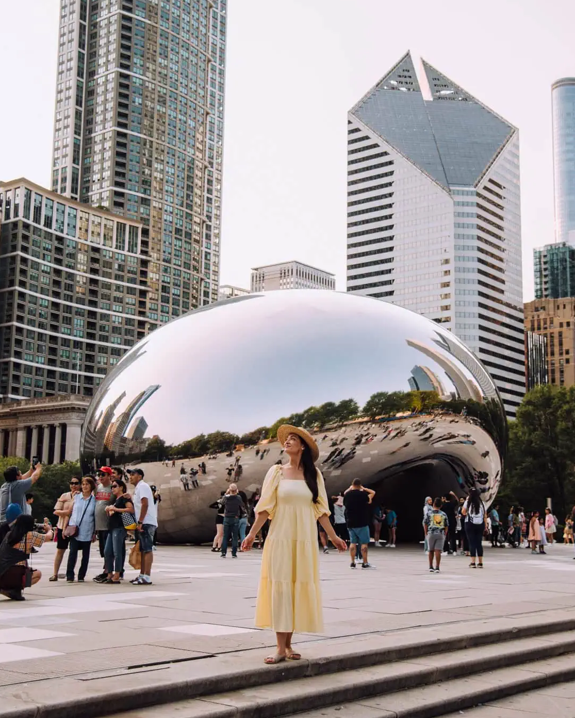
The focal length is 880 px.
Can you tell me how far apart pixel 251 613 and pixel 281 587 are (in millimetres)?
2923

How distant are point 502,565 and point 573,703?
486 inches

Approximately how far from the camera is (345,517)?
17.7 m

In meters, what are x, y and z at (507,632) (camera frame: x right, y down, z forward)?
(2.06, 2.57, 8.30)

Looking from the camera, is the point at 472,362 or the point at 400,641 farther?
the point at 472,362

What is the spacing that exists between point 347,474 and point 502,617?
12.2 meters

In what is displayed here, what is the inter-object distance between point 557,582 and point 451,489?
9.29 meters

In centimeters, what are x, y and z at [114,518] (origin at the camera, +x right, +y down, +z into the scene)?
(-248, 228, 1267)

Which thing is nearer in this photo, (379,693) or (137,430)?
(379,693)

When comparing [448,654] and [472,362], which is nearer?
[448,654]

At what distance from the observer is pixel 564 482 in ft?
208

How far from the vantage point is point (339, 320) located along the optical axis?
72.1 feet

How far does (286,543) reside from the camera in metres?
6.63

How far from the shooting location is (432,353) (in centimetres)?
2229

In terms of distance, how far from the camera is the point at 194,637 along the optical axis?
7.35m

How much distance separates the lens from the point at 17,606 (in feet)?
31.5

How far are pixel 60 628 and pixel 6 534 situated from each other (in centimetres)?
326

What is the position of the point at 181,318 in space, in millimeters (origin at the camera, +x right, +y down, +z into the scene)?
(-2808, -1067, 23444)

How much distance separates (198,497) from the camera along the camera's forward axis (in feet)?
70.0

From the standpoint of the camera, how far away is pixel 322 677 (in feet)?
21.2

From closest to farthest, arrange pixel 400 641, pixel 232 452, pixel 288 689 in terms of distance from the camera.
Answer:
pixel 288 689 → pixel 400 641 → pixel 232 452

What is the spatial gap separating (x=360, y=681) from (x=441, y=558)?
1491 centimetres

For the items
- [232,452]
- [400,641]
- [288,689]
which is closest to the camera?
[288,689]
